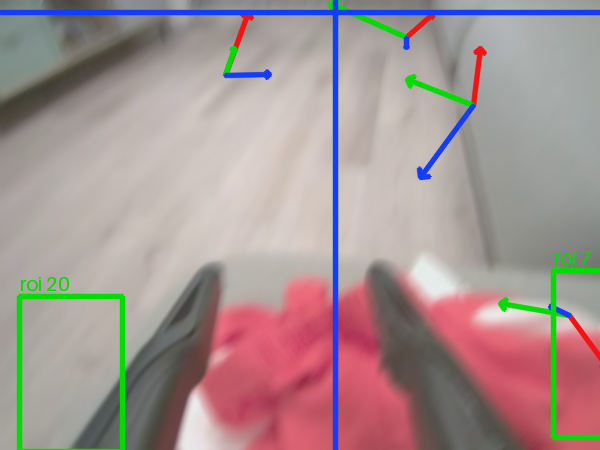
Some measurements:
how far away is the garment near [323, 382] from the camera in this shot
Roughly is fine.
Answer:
13 centimetres.
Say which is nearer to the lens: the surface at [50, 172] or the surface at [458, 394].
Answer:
The surface at [458, 394].
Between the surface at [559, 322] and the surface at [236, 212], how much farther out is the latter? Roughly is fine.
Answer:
85 centimetres.
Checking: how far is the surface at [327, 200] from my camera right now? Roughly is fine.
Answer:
104 centimetres.
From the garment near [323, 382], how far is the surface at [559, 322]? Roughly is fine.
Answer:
13 centimetres.
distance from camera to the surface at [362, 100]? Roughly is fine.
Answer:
153 centimetres.
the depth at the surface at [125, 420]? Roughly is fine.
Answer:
6 centimetres.
